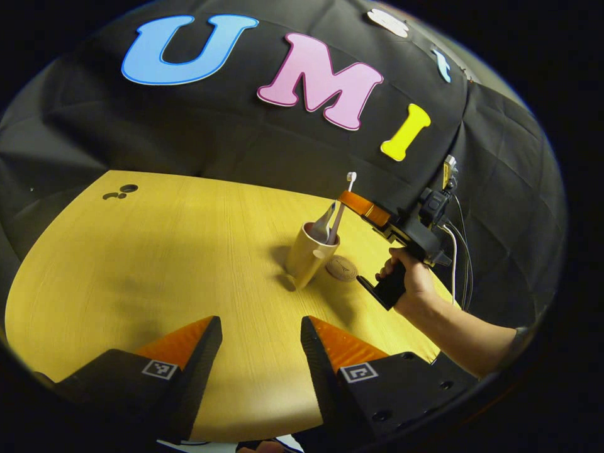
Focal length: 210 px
What distance separates the surface at (x=375, y=311) from the camera in centimetres? Number only.
37.7

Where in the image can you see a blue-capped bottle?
Blue-capped bottle not found.

Give a pixel on the worktop, and its distance along the optical axis in centimetres.
(x=146, y=270), 24.4 centimeters

What distance separates the surface at (x=294, y=133) from the camera in centimetres? Number only.
54.6

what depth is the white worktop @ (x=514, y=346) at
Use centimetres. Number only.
No white worktop visible.

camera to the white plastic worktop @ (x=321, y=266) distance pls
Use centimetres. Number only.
Can't see any white plastic worktop.

